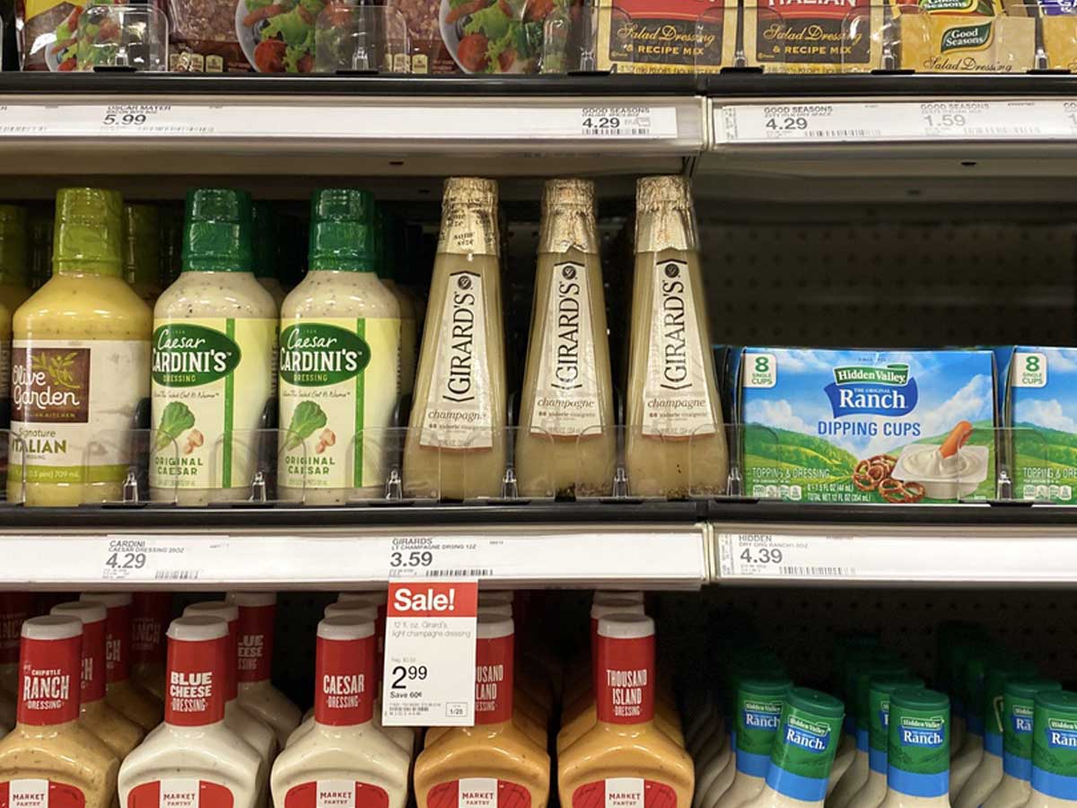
The picture puts the green bottle cap near (88, 232) at a depth of 1.036 metres.
The picture puts the price tag near (430, 653) at a depth of 0.975 metres.
The direct distance between the green bottle cap near (88, 232) and the surface at (204, 414) works out to 0.162 metres.
The surface at (355, 686) lies at roughly 1.008 metres from the camera.
The picture puts the surface at (185, 487) at a depth of 1.011 metres.
